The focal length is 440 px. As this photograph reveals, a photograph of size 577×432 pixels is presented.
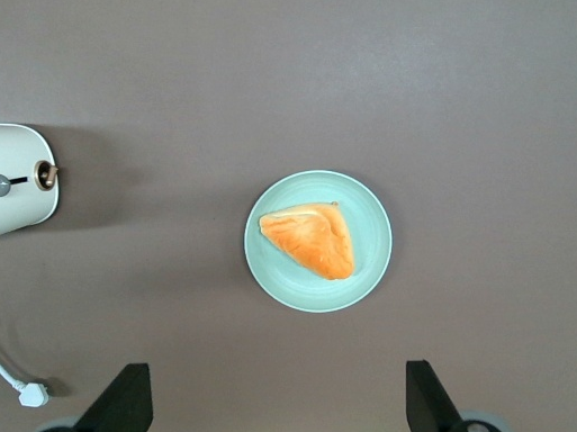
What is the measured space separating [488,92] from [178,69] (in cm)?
41.1

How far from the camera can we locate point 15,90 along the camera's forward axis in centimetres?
59.2

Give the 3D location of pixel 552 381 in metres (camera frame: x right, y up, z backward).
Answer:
(0.401, -0.252, -0.636)

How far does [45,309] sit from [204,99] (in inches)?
15.40

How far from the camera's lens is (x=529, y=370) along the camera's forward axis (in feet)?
2.080

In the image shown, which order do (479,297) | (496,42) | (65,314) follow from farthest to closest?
1. (65,314)
2. (479,297)
3. (496,42)

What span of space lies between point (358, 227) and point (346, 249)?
0.034m

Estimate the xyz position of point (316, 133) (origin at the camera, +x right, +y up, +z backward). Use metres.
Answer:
(0.038, 0.111, -0.579)

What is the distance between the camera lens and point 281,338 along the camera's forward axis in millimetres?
644

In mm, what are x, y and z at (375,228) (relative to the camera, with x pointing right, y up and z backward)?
(119, -18, -590)

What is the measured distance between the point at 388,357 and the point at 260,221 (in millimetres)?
282

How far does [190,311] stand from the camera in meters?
0.643

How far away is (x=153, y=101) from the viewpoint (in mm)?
584

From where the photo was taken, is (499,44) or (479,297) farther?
(479,297)

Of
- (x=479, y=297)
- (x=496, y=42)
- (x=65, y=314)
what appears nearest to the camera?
(x=496, y=42)

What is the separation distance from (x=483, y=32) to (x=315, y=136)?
0.254 m

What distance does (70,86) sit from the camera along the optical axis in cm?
58.6

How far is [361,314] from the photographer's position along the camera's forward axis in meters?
0.629

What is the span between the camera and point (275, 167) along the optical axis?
1.942 ft

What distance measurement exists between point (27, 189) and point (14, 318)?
0.787 feet

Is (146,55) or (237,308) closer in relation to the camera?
(146,55)

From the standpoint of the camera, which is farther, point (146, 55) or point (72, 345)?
point (72, 345)

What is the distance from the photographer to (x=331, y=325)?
0.635 m
